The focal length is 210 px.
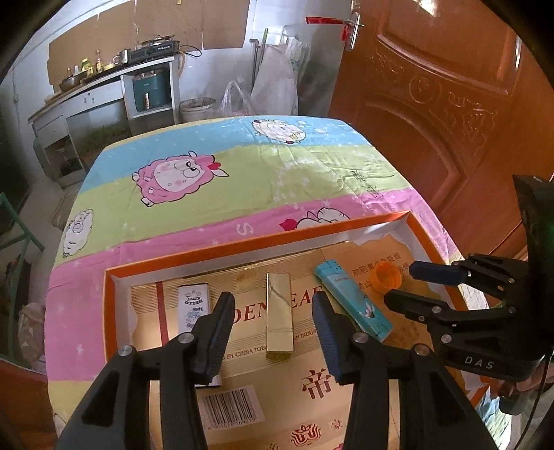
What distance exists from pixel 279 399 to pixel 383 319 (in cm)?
9.9

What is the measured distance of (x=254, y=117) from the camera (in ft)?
1.212

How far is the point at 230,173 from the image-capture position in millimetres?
253

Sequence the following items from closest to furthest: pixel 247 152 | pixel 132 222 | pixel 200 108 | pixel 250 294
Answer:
1. pixel 250 294
2. pixel 132 222
3. pixel 247 152
4. pixel 200 108

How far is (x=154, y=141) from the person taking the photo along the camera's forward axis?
0.299m

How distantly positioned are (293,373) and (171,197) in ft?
0.708

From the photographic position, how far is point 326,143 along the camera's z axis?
0.337 meters

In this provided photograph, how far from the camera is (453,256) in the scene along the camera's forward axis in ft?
0.729

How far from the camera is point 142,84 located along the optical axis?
0.890 metres

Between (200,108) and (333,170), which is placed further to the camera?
(200,108)

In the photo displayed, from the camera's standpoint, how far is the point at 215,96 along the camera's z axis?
1426mm

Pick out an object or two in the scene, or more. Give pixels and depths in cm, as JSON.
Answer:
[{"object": "orange-rimmed shallow box", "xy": [242, 244], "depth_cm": 15.7}, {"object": "orange bottle cap", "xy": [386, 277], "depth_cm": 17.8}, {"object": "white Hello Kitty box", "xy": [192, 303], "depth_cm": 14.1}, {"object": "blue lighter", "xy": [353, 301], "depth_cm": 15.5}, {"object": "sheep-print cloth", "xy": [242, 166], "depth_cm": 26.3}, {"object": "gold box", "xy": [278, 312], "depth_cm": 13.9}]

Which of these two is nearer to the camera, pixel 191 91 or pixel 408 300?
pixel 408 300

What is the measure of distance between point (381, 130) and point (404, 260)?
1.948ft

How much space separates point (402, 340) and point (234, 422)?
0.149 metres

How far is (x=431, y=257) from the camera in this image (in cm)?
18.1

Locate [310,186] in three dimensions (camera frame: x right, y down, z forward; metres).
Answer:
(0.044, -0.069, 0.254)

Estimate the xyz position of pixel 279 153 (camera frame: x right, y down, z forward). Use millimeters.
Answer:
(6, -128, 290)
